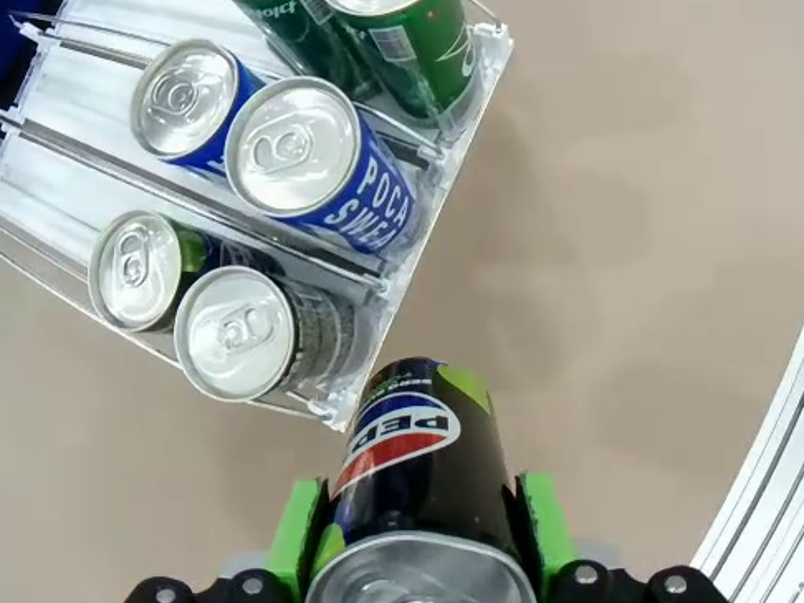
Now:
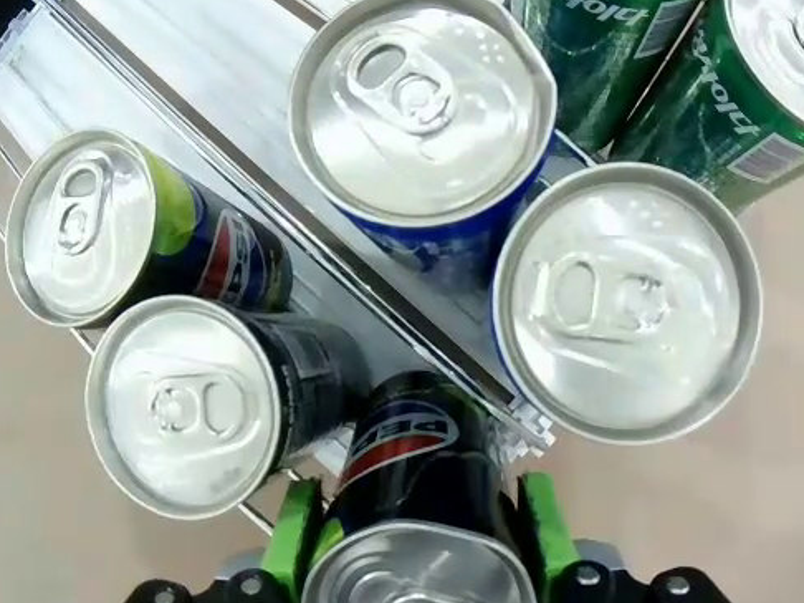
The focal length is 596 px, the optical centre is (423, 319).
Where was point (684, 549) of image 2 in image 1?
[555, 349]
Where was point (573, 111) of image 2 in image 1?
[332, 70]
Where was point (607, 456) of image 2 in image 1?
[465, 293]
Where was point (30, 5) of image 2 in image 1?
[3, 134]
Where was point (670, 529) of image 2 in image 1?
[537, 335]
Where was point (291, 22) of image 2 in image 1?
hidden
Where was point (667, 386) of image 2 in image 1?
[325, 177]
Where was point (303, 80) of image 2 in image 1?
[137, 111]
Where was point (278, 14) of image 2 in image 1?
hidden
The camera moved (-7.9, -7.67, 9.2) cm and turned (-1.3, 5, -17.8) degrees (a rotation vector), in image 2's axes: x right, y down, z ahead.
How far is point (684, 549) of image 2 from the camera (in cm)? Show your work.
In image 1: (555, 349)
Lens distortion: too large to triangulate
Estimated depth ≈ 23.6 cm
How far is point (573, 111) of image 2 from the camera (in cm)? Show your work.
In image 1: (332, 70)
Lens distortion: too large to triangulate
Estimated depth ≈ 18.8 cm
